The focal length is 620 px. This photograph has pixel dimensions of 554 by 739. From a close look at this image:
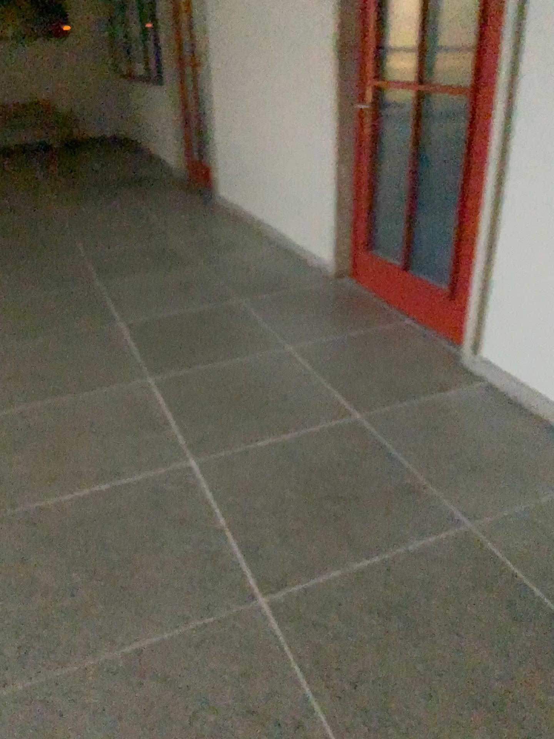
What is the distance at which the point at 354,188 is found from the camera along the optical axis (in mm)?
3545

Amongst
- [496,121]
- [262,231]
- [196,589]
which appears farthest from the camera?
[262,231]

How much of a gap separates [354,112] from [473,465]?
2119mm

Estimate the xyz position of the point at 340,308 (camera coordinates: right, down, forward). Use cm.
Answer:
(36, -29, 345)

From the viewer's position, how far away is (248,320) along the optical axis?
3.34 m

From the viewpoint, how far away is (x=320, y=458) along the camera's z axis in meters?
2.24

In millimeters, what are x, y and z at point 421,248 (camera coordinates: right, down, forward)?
(811, -631, 3471)

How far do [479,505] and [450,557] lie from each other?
259 mm

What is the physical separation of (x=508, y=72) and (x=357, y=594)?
1.91 metres

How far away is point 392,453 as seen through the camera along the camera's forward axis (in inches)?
88.5

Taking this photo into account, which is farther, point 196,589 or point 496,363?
point 496,363

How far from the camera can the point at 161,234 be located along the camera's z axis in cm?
479

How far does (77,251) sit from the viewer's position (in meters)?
4.49

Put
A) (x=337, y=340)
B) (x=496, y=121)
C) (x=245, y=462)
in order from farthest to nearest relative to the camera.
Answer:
(x=337, y=340) → (x=496, y=121) → (x=245, y=462)

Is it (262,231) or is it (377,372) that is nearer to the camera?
(377,372)

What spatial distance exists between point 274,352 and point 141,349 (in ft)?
2.15

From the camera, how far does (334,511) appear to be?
1988 mm

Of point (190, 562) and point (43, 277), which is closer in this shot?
point (190, 562)

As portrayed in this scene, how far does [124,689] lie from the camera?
146cm

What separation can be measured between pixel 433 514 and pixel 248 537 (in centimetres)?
58

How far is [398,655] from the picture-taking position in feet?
4.99

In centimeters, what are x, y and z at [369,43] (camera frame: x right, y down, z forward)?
(48, -162, 316)

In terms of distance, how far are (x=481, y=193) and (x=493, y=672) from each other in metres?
1.84
